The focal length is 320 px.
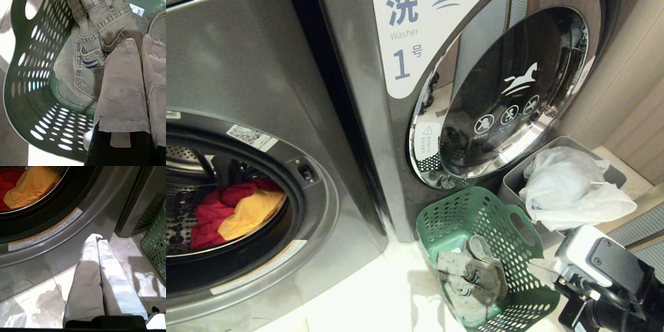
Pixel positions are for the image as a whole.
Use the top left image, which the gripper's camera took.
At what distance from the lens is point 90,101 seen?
0.59 meters

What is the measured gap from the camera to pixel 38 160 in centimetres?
70.4

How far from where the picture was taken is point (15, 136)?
703mm

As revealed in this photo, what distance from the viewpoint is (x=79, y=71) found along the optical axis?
57.4 centimetres

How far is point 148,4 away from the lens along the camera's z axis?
633 millimetres

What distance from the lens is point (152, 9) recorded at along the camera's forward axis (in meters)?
0.63

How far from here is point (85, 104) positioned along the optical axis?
0.60 meters

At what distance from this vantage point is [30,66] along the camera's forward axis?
0.46m
